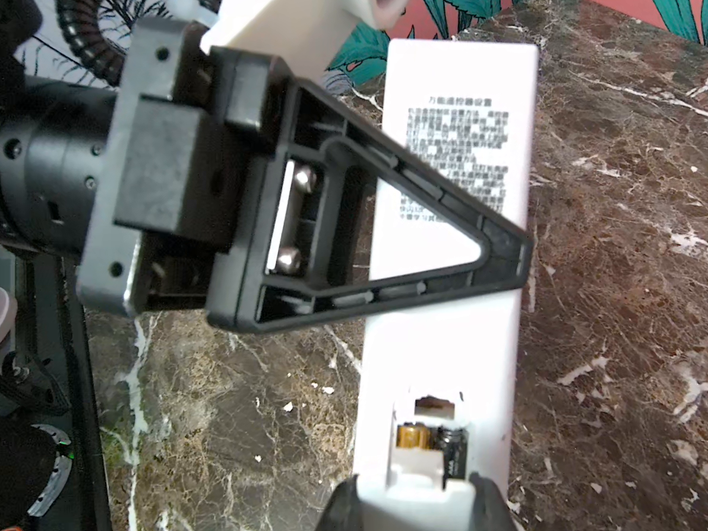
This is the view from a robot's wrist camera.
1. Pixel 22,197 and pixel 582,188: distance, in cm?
~38.0 centimetres
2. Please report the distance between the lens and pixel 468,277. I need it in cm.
~11.3 centimetres
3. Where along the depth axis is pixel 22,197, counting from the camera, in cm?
~13.4 centimetres
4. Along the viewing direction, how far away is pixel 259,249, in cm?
~10.9 centimetres
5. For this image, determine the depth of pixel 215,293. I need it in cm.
~11.1 centimetres
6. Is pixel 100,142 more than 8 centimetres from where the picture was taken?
Yes
